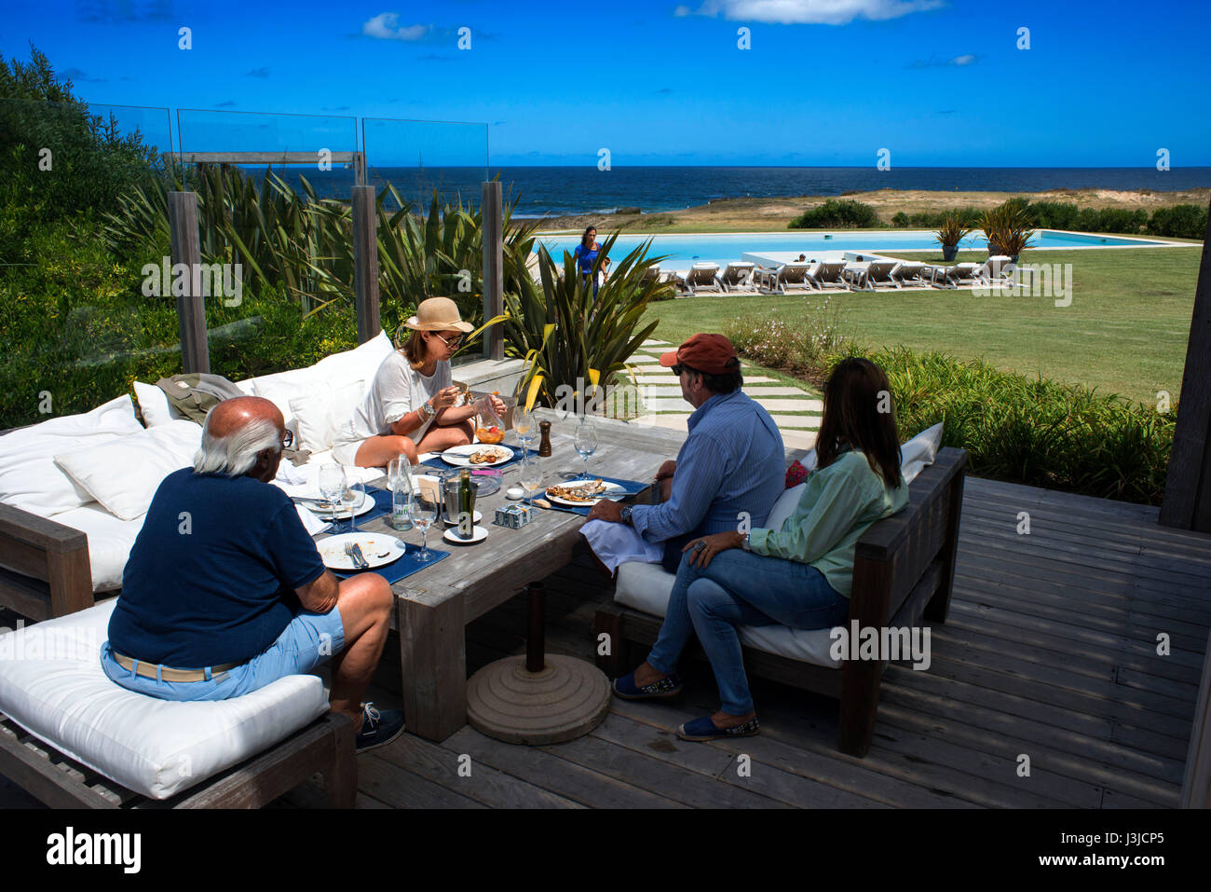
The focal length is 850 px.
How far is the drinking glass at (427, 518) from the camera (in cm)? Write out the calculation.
Edge pixels: (424, 487), (424, 558)
Actual size ≈ 24.4 cm
Size in pixels = 558 - 487 = 71 px
Depth = focal length · actual size / size in pixels = 850 · 24.4 / 71 = 292.1 cm
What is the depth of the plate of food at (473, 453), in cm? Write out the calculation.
Edge pixels: (441, 454), (514, 454)
Actual size ≈ 33.3 cm
Size in pixels = 514 - 441 = 73 px
Depth = focal length · actual size / size in pixels = 850 · 33.3 / 73 = 387.7 cm
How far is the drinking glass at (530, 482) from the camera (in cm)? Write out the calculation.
Edge pixels: (530, 455), (530, 504)
Actual size ≈ 20.3 cm
Size in pixels = 504 - 455 = 49 px
Depth = focal length · actual size / size in pixels = 850 · 20.3 / 49 = 352.1 cm
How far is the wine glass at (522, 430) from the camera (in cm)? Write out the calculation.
Edge pixels: (522, 406), (522, 455)
Actual size ≈ 21.1 cm
Size in pixels = 455 - 406 = 49 px
Depth = focal length · actual size / size in pixels = 850 · 21.1 / 49 = 366.0 cm
